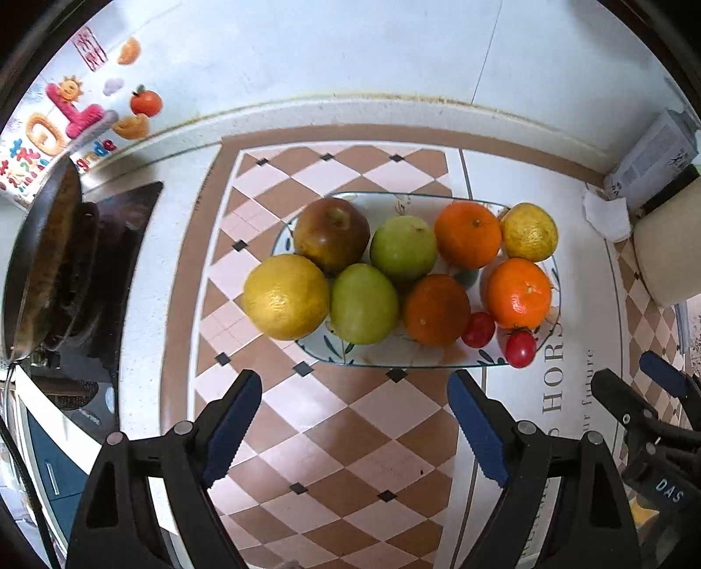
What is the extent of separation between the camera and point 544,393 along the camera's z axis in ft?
0.694

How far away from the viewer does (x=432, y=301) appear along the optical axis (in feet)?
0.599

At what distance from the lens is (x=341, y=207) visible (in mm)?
200

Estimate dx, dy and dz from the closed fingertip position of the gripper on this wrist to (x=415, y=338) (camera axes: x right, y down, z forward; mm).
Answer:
(48, -4, 67)

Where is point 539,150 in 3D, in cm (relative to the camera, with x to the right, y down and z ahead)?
(28.2, -22.2, 28.6)

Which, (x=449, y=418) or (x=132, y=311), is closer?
(x=449, y=418)

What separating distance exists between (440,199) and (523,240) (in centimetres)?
9.0

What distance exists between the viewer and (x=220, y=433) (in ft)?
0.243

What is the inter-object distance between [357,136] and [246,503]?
44.5cm

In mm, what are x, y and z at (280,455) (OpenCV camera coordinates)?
(-68, 148, 214)

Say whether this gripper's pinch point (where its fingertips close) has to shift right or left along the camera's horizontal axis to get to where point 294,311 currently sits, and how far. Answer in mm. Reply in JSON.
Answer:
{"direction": "left", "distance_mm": 37}

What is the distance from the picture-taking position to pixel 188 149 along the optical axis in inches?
12.65

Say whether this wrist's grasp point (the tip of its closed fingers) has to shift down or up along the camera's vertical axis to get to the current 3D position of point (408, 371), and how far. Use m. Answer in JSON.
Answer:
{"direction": "down", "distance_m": 0.031}

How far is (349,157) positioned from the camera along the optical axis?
290 millimetres

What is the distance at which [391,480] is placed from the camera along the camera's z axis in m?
0.203

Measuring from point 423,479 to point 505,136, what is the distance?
1.410ft

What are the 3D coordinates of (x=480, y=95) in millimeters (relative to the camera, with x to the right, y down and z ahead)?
(161, -254, 238)

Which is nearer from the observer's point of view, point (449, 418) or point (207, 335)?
point (449, 418)

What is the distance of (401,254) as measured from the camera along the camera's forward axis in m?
0.191

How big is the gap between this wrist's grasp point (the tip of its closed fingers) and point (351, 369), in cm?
10.6

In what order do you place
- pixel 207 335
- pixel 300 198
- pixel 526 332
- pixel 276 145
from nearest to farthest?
pixel 526 332
pixel 207 335
pixel 300 198
pixel 276 145

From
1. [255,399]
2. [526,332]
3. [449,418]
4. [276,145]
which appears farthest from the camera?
[276,145]

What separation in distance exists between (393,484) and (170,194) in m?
0.451

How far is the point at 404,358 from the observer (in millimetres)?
207

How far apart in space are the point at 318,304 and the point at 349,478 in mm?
164

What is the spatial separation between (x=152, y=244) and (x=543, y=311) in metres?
0.445

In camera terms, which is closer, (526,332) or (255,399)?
(255,399)
